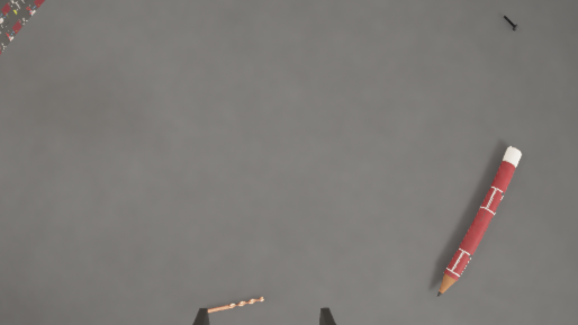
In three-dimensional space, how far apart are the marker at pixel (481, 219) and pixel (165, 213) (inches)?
9.7
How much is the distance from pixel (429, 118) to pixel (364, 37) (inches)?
3.1
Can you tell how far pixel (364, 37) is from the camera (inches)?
10.0
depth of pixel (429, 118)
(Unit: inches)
10.1
